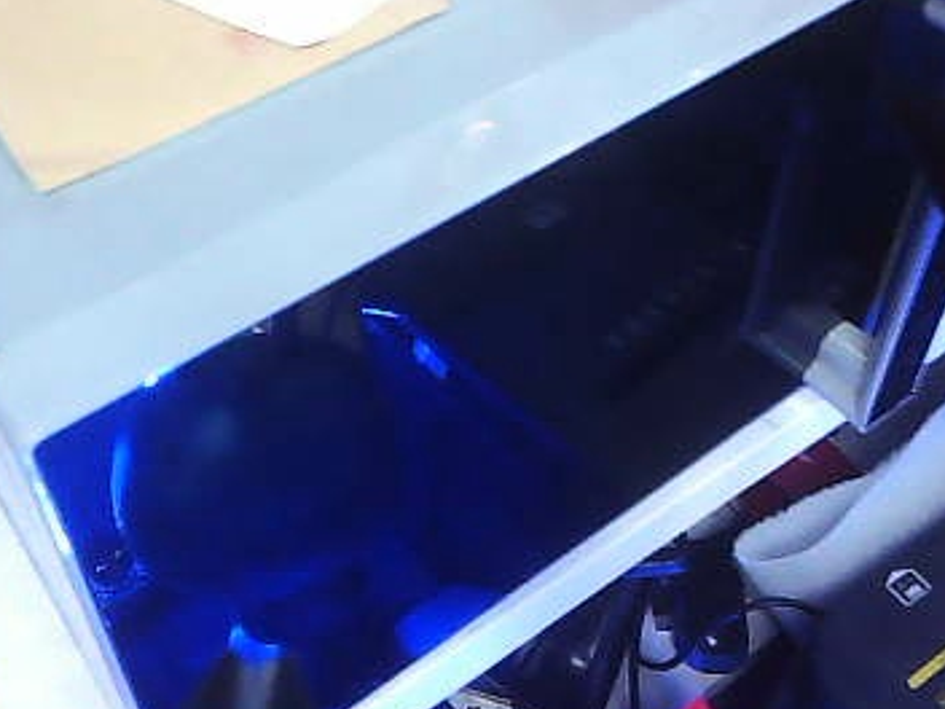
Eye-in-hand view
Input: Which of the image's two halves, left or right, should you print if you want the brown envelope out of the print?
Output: right
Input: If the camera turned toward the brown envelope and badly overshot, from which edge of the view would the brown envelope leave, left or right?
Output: right
